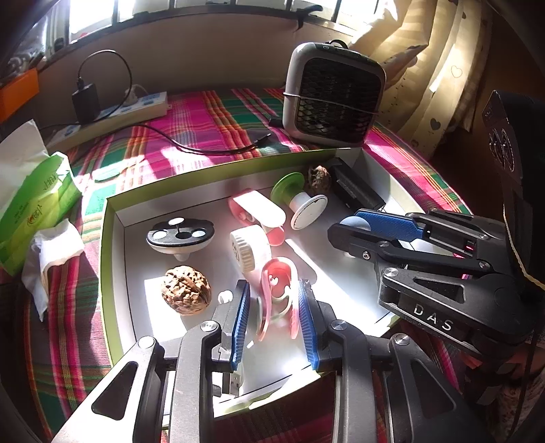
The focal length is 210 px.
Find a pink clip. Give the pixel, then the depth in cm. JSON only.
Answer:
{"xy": [278, 293], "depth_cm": 11.6}

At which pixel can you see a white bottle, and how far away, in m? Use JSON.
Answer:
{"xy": [250, 250], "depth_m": 0.119}

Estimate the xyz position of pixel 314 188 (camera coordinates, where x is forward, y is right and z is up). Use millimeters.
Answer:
(168, 35, 36)

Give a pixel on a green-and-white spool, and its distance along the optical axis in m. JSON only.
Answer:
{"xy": [300, 201], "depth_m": 0.144}

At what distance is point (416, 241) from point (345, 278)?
3.36 inches

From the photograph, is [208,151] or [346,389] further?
[208,151]

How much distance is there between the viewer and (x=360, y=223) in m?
0.145

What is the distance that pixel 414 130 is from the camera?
2.051 feet

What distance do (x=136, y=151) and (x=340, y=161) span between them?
0.766 ft

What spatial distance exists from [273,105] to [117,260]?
0.346 meters

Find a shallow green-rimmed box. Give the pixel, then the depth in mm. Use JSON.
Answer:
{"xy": [109, 259], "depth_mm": 98}

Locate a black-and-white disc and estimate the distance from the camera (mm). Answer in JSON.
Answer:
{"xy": [181, 233], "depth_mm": 123}

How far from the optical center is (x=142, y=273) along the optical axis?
12.3 centimetres

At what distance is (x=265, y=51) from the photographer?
0.368 meters

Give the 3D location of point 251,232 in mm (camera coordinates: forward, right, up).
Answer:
(125, -12, 0)

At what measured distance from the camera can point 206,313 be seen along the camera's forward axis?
0.377ft

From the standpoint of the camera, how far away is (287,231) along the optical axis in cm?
16.1

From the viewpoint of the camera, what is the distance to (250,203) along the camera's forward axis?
0.143m

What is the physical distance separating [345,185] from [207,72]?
43.6 centimetres

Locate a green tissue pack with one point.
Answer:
(30,204)

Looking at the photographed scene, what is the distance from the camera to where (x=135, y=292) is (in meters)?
0.113

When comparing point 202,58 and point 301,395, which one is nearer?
point 301,395

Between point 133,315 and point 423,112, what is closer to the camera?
point 133,315
